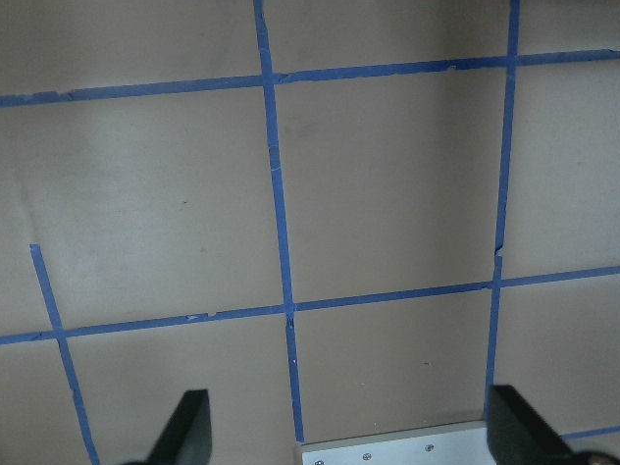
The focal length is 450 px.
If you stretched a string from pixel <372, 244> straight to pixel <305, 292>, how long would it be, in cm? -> 9.0 cm
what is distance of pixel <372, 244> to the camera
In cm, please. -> 48.5 cm
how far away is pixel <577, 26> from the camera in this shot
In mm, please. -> 430 mm
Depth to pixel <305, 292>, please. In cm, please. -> 49.6 cm
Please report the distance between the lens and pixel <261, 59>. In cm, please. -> 41.5 cm
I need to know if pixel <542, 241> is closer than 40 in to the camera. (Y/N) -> Y
